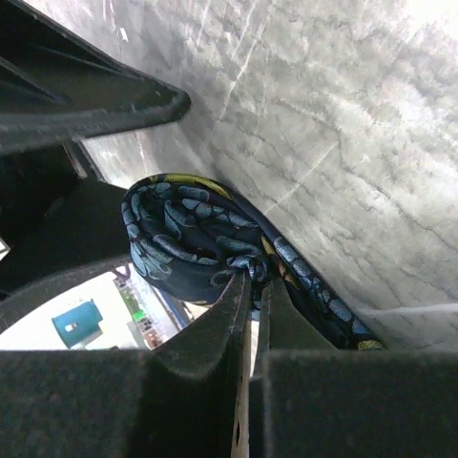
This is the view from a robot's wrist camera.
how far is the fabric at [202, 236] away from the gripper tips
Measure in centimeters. 2.6cm.
